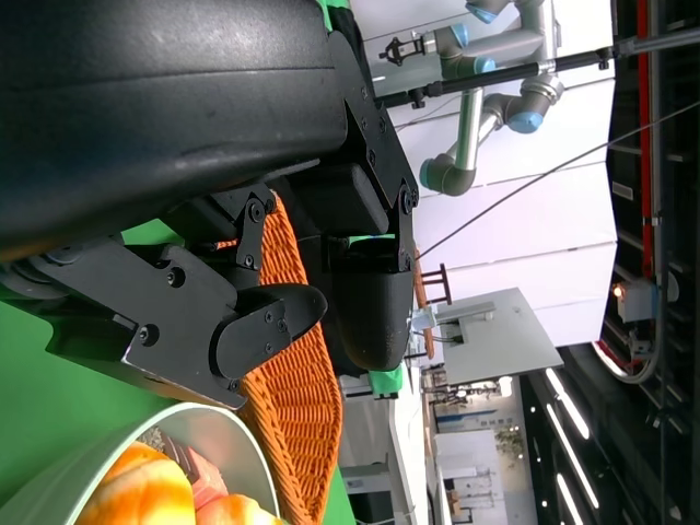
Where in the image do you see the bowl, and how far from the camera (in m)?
(235, 440), 0.254 m

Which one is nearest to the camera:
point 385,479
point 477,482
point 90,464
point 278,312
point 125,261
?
point 125,261

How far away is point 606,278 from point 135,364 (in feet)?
7.621

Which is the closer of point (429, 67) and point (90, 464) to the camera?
point (90, 464)

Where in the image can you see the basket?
[301,394]

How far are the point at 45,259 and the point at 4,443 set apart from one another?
8.71 inches

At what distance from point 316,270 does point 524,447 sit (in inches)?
184.06

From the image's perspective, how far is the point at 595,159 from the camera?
1771 millimetres

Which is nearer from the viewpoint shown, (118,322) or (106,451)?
(118,322)

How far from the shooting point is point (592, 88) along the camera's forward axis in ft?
5.379

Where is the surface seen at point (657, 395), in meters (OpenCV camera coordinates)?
(2.752, 1.210, 3.866)

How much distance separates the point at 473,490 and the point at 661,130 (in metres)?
3.936

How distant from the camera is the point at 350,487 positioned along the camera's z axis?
1235 mm

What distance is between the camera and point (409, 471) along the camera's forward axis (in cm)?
123.1

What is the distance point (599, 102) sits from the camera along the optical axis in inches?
65.47

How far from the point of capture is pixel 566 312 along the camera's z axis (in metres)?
2.155

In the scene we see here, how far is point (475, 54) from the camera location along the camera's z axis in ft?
4.208

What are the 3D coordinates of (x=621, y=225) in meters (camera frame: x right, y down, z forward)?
(2.550, -0.362, 4.088)

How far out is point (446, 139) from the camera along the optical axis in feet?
5.808
